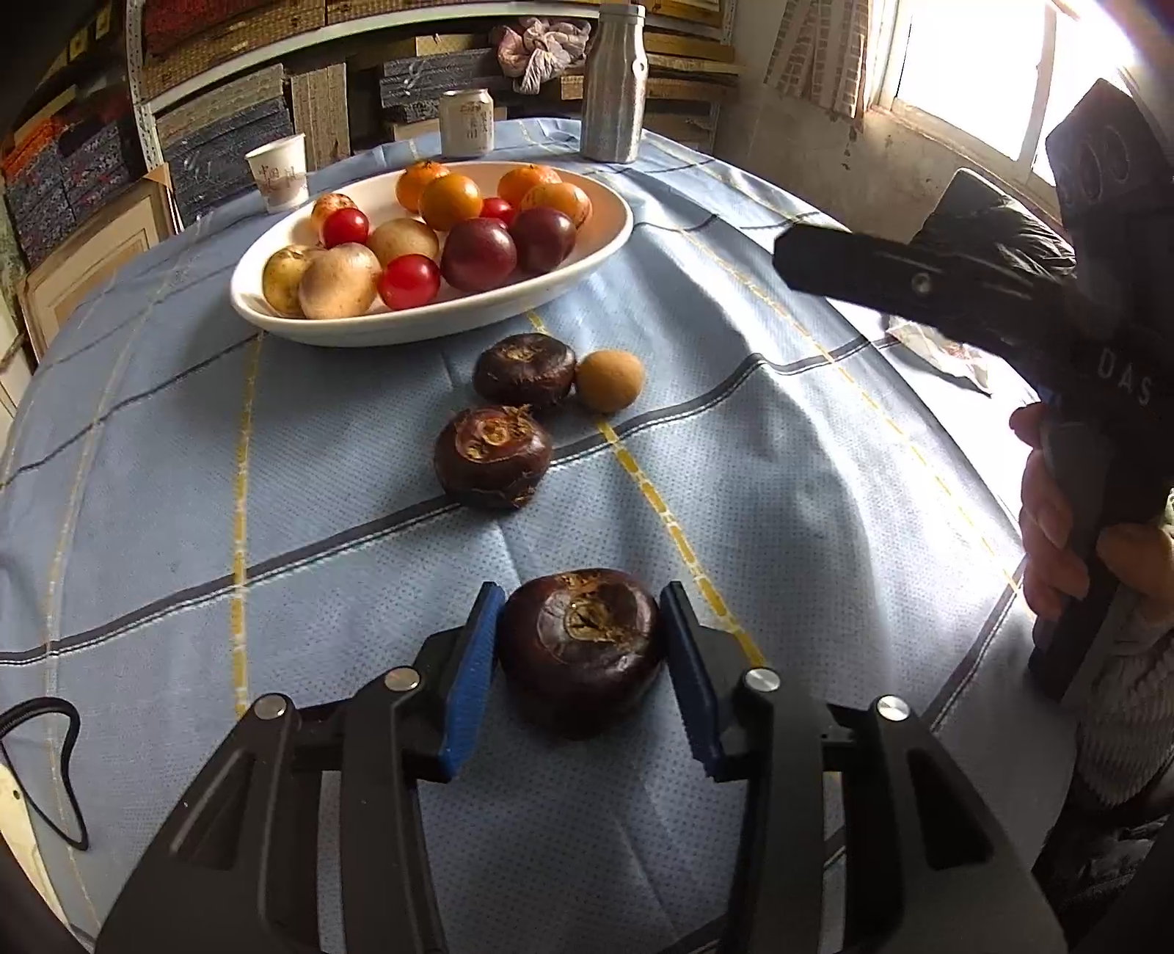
Input: If you stood behind the lens, would the red tomato at <409, 282> be on your right compared to the tan-brown round fruit at <609, 379>?
A) no
B) yes
Output: A
Input: Is the list [the tan-brown round fruit at <609, 379>, the paper cup] already sorted by image x from largest to smallest, with x growing rightward?
A) yes
B) no
Output: A
Input: If this photo were rotated 90 degrees counterclockwise, would the dark purple fruit at <580, 641> be above or below the paper cup?
A) below
B) above
Output: B
Input: First claim: the tan-brown round fruit at <609, 379> is nearer the camera than the paper cup. Second claim: the paper cup is nearer the camera than the tan-brown round fruit at <609, 379>. Which is true, the first claim or the second claim?
A) the first claim
B) the second claim
Output: A
Input: If a robot cleared objects in order of distance from the camera, nearest first, would the paper cup be cleared before the red tomato at <409, 282>?
A) yes
B) no
Output: B
